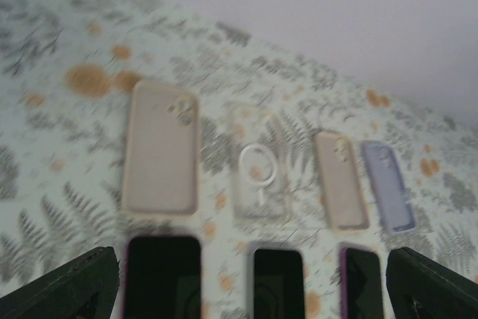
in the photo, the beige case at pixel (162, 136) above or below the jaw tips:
above
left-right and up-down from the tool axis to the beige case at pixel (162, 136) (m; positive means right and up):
(-0.098, -0.040)
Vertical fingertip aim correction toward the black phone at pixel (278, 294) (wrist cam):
down
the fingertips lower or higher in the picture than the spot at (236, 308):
higher
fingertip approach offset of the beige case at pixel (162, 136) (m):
0.223
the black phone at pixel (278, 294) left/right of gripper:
right
